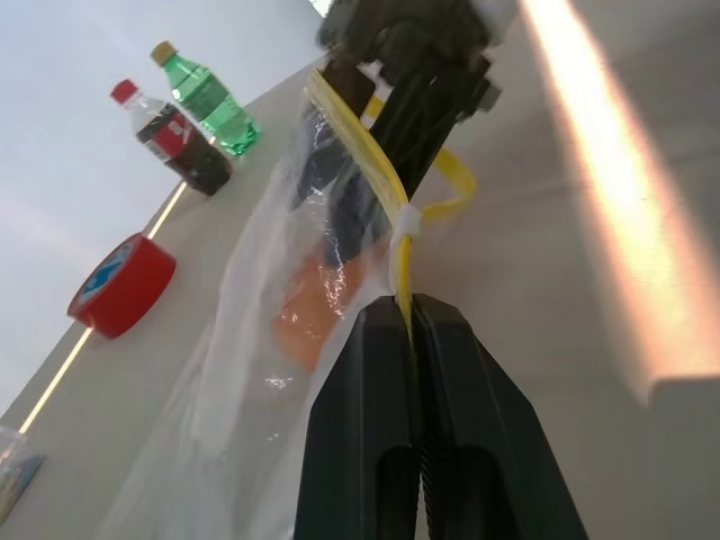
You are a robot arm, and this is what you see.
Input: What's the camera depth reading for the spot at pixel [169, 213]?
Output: Maybe 0.689 m.
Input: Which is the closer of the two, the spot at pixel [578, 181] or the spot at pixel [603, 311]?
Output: The nearer one is the spot at pixel [603, 311].
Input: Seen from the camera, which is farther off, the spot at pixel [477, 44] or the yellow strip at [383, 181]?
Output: The spot at pixel [477, 44] is farther.
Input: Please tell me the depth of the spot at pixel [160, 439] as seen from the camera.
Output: Roughly 0.292 m from the viewpoint.
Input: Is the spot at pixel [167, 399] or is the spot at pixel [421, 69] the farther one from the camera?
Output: Farther: the spot at pixel [167, 399]
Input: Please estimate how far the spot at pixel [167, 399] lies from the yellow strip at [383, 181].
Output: ~0.267 m
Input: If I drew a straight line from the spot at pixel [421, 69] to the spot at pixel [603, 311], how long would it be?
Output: Around 0.104 m, point to point.
